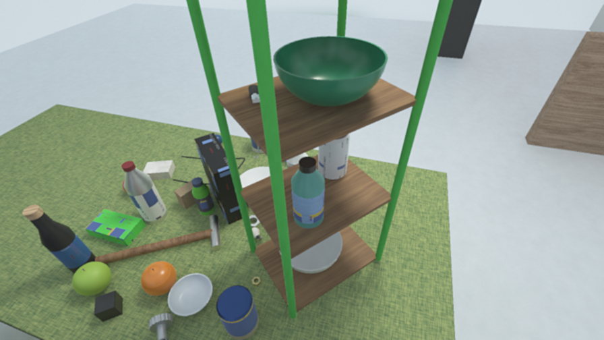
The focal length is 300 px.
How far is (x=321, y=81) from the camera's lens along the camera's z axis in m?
0.389

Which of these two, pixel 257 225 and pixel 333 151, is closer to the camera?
pixel 333 151

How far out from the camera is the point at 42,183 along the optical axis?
1.045 metres

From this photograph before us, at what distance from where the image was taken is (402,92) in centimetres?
49.0

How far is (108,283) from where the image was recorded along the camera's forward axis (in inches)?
29.21

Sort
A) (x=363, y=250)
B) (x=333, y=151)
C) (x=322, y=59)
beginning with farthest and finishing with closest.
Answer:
1. (x=363, y=250)
2. (x=333, y=151)
3. (x=322, y=59)

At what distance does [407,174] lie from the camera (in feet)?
3.361

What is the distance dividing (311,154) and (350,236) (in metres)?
0.387

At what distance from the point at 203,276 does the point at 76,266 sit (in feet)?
1.064

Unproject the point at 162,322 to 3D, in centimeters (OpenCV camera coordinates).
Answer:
(-30.4, 33.3, 65.1)

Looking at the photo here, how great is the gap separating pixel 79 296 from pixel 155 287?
8.61 inches

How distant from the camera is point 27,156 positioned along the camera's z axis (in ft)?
3.799

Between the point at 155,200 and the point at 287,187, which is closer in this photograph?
the point at 287,187

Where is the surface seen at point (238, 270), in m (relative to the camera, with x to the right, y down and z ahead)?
(-0.164, 0.261, 0.776)

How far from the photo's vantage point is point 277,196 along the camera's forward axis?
16.01 inches

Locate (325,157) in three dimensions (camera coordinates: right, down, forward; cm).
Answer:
(5.1, -2.6, 62.9)

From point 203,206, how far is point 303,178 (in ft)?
1.614

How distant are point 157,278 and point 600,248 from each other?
2.037 meters

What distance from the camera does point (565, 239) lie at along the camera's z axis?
5.138 feet

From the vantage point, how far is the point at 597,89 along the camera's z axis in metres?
1.804

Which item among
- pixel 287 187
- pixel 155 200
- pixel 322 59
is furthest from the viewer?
pixel 155 200

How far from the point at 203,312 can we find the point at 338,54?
63.5 cm

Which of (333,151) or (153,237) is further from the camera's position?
(153,237)
